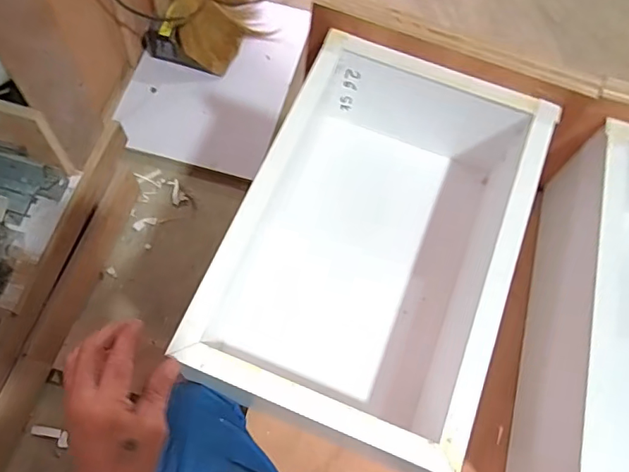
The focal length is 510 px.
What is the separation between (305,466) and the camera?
0.521 metres

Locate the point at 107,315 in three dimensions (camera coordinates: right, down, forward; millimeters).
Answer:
(-432, 167, 1017)

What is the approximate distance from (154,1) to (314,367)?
39.91 inches

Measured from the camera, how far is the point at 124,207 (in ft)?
3.452

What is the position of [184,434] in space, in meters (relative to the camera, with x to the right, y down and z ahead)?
(-0.121, 0.184, 0.447)

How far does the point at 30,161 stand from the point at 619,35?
55.69 inches

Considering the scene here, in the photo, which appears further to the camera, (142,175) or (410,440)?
(142,175)

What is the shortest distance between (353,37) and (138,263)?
69.9 centimetres

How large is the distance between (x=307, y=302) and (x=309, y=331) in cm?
3.7

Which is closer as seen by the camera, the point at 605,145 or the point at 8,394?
the point at 605,145

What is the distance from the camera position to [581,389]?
46.1 cm

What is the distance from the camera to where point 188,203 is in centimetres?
113.8

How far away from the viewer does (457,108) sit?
62.7 centimetres

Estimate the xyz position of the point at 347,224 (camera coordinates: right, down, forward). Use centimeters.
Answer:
(4.1, -1.2, 66.0)

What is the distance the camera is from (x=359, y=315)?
1.982 feet

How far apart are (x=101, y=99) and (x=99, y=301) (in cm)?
50.3

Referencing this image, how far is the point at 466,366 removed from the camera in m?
0.452

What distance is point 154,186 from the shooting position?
1.152 meters

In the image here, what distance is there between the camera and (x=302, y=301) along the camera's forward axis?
611 millimetres

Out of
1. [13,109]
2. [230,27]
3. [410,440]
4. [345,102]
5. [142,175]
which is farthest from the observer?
[230,27]

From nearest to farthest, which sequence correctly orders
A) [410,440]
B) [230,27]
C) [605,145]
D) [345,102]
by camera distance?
1. [410,440]
2. [605,145]
3. [345,102]
4. [230,27]

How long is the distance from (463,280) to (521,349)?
4.12 inches

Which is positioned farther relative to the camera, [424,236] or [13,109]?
[13,109]
